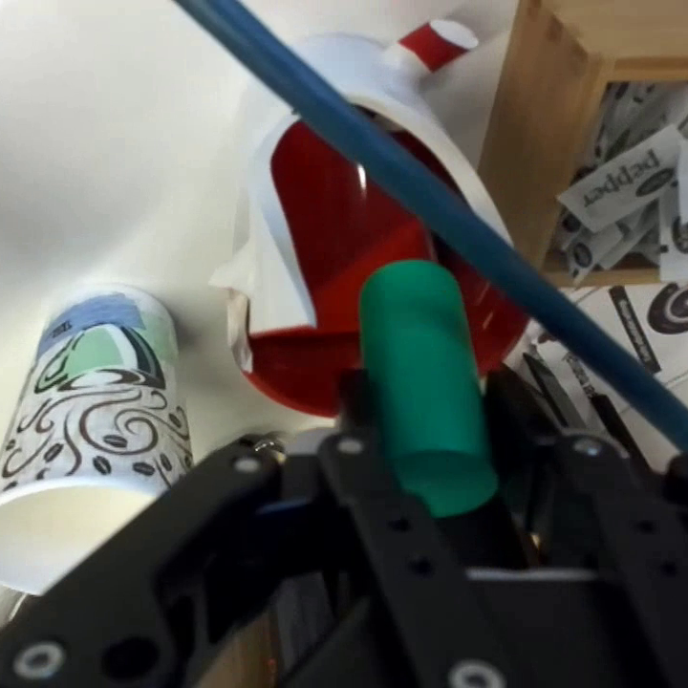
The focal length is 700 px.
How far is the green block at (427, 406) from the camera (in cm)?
17.8
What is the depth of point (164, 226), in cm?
30.0
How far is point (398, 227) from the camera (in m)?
0.209
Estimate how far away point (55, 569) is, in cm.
28.7
